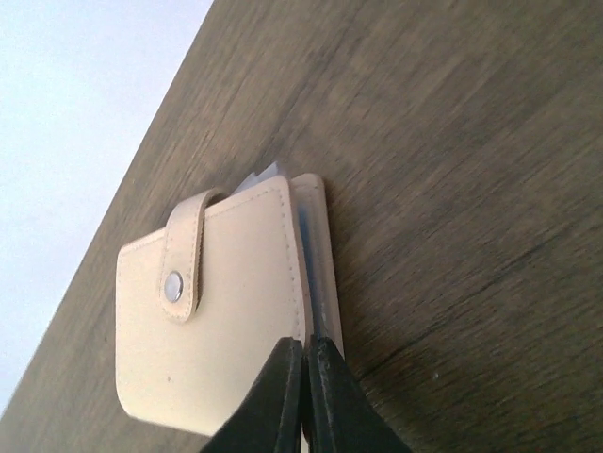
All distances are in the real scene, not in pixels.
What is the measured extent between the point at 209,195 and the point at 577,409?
0.11 m

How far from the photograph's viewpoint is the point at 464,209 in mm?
86

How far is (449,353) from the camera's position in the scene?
84mm

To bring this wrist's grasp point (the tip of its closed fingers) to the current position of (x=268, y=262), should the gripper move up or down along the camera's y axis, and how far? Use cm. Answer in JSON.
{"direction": "up", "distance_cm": 2.4}

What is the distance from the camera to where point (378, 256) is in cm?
10.0

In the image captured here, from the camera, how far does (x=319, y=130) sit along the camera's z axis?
0.390 feet

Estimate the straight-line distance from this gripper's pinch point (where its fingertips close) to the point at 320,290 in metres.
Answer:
0.02

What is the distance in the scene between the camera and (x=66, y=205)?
0.722ft

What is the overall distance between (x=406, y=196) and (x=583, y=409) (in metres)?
0.06

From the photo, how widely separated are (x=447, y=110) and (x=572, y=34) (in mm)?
27

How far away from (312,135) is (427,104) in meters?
0.04

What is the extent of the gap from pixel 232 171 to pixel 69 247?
16.4 centimetres

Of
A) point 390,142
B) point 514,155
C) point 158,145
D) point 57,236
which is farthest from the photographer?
point 57,236

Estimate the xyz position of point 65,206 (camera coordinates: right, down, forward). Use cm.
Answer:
(-14.2, -1.2, 22.0)

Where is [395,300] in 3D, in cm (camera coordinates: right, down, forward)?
(2.5, 1.9, 9.5)

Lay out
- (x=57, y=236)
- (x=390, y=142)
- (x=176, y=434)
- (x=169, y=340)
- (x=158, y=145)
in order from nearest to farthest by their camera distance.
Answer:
(x=390, y=142), (x=169, y=340), (x=176, y=434), (x=158, y=145), (x=57, y=236)

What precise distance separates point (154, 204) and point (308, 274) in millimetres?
120

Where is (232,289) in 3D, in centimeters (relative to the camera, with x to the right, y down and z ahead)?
(-2.0, 1.9, 11.1)

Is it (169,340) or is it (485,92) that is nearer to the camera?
(485,92)

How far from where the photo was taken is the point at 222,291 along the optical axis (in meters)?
0.11

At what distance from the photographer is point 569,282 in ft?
0.23

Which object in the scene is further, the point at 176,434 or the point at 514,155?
the point at 176,434

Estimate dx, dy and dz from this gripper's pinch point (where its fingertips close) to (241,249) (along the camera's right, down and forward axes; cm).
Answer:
(-1.9, -2.7, 1.5)

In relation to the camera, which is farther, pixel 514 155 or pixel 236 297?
pixel 236 297

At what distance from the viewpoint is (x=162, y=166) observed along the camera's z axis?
18.9 centimetres

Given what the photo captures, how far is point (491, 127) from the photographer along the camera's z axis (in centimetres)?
8.4

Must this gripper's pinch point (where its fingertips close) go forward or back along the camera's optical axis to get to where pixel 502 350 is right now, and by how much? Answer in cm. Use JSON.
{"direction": "back", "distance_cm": 1.9}
